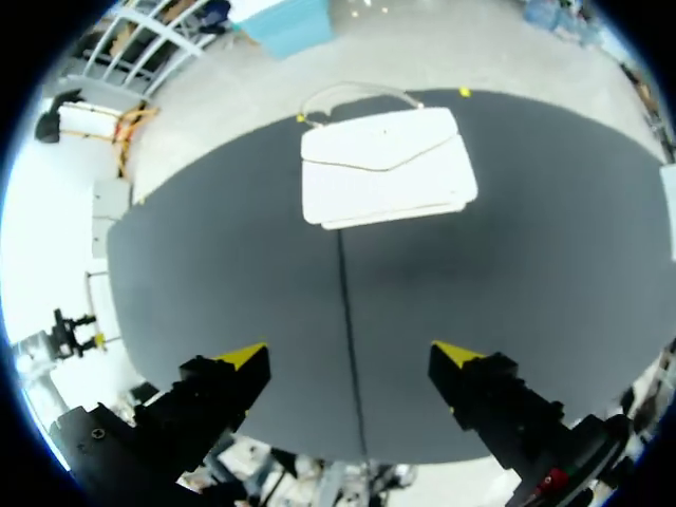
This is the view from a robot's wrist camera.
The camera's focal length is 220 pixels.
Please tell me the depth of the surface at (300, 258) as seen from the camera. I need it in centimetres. The surface at (300, 258) sits about 32.7 cm away.
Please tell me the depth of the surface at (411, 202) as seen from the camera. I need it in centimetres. The surface at (411, 202) sits about 22.5 cm away.
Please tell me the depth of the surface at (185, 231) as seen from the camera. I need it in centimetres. The surface at (185, 231) sits about 39.2 cm away.
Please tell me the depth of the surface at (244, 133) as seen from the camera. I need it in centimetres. The surface at (244, 133) sits about 34.3 cm away.
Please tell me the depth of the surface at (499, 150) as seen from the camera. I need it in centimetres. The surface at (499, 150) sits about 24.3 cm away.
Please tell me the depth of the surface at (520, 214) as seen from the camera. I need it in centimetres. The surface at (520, 214) sits about 24.4 cm away.
